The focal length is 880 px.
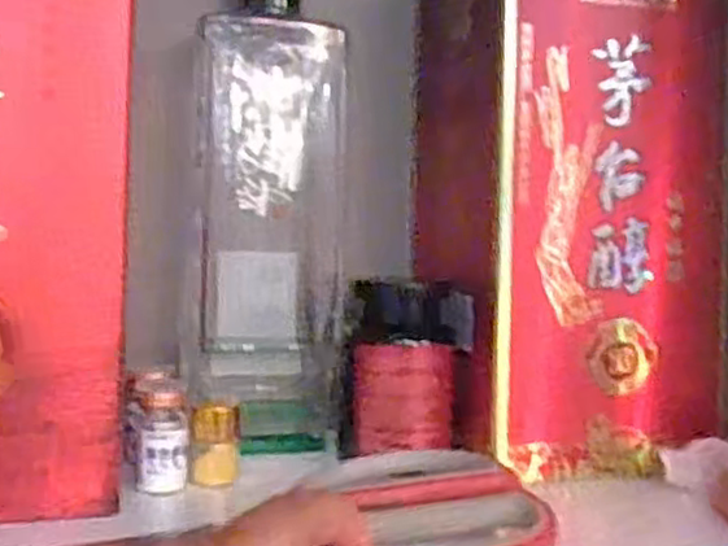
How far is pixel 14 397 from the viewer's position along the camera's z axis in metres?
0.33

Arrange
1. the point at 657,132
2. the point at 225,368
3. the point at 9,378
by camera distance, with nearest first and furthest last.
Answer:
1. the point at 9,378
2. the point at 657,132
3. the point at 225,368

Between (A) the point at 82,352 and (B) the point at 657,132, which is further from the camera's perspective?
(B) the point at 657,132

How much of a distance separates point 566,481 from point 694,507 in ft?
0.18

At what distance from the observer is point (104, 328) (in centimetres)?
33.6

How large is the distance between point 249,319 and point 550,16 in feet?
0.69

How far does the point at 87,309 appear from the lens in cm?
33.2

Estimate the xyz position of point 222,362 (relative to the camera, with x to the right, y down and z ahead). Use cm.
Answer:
(-7.2, 4.5, 45.0)

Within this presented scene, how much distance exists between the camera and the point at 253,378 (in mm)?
454

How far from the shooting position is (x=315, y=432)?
0.46m

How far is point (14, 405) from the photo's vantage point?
1.070ft

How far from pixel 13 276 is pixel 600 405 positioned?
254mm

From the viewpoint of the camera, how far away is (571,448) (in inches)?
15.65

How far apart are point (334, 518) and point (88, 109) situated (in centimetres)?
17.3

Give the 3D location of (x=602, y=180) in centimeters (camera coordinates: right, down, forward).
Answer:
(10.8, -4.2, 39.4)

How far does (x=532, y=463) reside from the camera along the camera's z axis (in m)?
0.39

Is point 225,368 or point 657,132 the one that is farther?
point 225,368

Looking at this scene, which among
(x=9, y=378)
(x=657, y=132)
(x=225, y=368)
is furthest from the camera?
(x=225, y=368)

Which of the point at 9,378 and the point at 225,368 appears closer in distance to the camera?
the point at 9,378

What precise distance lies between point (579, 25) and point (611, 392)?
16.5 centimetres

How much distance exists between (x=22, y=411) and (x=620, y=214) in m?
0.26

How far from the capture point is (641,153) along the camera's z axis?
0.40 m

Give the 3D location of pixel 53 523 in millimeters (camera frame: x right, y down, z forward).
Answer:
(-114, 92, 329)
